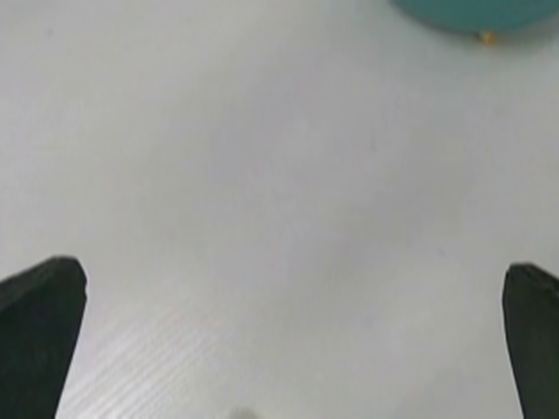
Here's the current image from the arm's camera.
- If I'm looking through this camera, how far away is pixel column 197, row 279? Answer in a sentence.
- I'd estimate 36.6cm.
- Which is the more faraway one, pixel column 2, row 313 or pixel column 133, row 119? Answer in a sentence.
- Pixel column 133, row 119 is more distant.
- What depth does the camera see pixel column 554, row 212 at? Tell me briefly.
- Looks like 36.0cm.
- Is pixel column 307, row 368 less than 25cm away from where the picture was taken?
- No.
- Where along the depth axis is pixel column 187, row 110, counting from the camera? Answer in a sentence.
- That's 40.2cm.
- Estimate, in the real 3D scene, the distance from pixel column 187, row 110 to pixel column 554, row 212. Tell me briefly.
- approx 21.1cm
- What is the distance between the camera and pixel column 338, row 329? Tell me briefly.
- Looks like 35.0cm.
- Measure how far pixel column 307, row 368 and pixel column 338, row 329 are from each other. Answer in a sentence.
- The distance is about 2.4cm.
